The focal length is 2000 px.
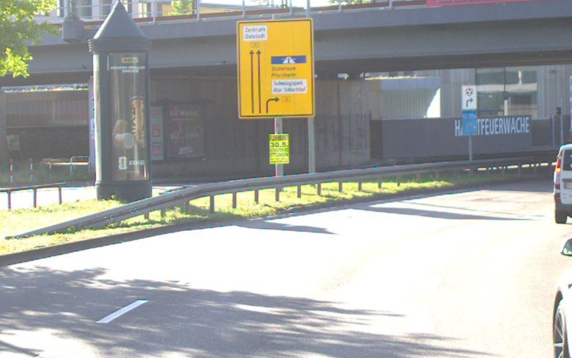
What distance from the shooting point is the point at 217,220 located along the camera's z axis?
44.4 metres

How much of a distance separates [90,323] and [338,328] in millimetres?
2602

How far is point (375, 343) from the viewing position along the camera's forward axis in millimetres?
19501

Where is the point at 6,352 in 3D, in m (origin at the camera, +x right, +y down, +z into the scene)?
(-2.50, 1.54, 17.85)

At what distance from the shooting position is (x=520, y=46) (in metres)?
79.7

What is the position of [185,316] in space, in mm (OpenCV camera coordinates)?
(-1100, 1494, 21859)

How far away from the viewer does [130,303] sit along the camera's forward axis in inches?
923

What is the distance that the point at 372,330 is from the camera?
2088 cm

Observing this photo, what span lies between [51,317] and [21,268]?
851 cm

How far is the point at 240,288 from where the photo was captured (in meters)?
26.7

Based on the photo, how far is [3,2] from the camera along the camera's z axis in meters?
34.5

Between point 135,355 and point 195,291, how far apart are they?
8.21 m

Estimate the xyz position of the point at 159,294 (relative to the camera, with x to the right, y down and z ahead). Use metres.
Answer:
(-1.59, 1.44, 25.18)

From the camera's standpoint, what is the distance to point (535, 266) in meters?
32.2

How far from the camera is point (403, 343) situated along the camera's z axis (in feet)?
64.0
